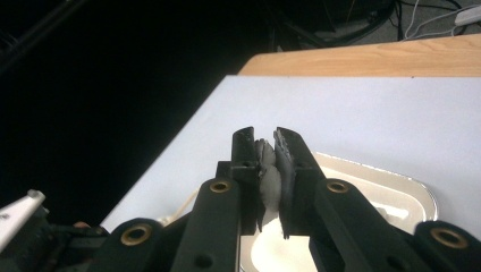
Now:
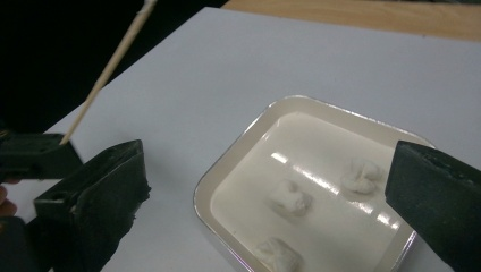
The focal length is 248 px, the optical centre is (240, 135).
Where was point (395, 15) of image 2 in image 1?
[388, 56]
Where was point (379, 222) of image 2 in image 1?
hidden
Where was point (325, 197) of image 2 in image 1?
hidden
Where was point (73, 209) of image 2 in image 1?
on the gripper
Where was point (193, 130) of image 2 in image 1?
hidden
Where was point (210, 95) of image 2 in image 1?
hidden
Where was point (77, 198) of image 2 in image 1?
on the gripper
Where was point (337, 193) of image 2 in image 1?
hidden
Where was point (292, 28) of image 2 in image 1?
[299, 86]
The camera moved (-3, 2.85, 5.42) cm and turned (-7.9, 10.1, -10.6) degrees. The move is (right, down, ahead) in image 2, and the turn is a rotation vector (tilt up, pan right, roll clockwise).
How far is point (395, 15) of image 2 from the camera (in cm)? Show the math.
In image 1: (388, 56)
Lens distortion: small
With the camera's turn undone = (388, 56) rotated by (7.9, -10.1, 10.6) degrees = (353, 50)
Shift in x = 353 − 395 = -42 px
Pixels from centre = 353 − 240 = 113 px
Depth = (focal length × move right − pixels from centre × move ahead) ÷ shift = (248 × (-3) − 113 × 5.42) ÷ (-42) = (-744 − 612.46) ÷ (-42) = -1356.46 ÷ (-42) = 32.3 cm
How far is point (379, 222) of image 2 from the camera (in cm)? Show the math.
In image 1: hidden, so can't triangulate
Estimated depth ≈ 16.9 cm
